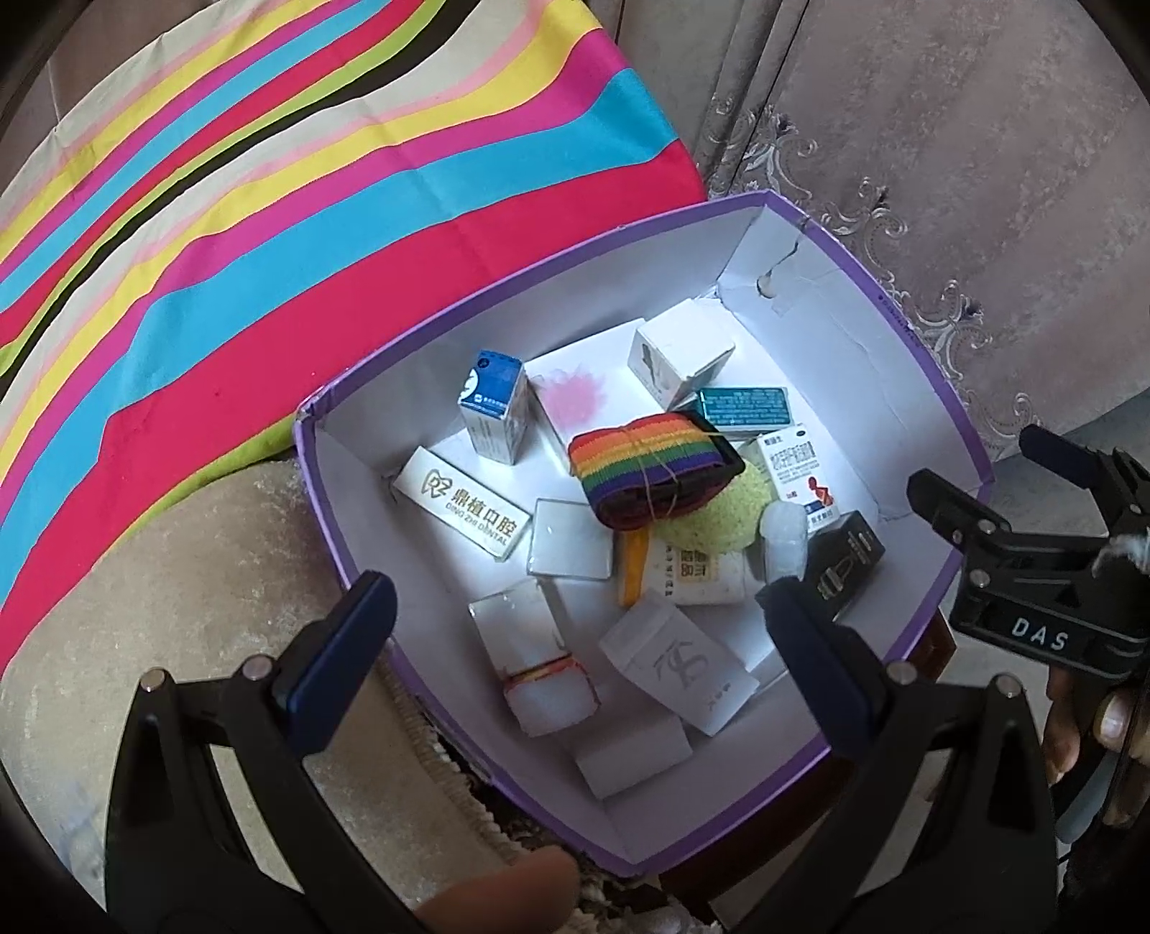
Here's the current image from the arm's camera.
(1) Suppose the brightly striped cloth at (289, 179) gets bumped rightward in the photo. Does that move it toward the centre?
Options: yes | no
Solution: yes
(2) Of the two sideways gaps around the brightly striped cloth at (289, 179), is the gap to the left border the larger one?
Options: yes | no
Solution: no
